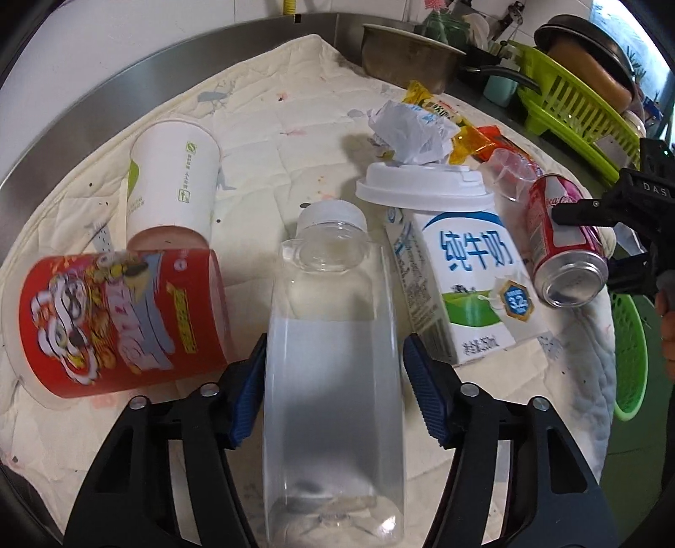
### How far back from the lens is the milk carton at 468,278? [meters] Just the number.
0.110

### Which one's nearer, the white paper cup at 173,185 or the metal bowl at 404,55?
white paper cup

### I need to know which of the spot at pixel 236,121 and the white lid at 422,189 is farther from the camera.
spot at pixel 236,121

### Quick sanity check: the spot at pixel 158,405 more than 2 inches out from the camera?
Yes

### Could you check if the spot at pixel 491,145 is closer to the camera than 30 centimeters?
Yes

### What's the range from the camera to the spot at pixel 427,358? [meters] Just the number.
0.094

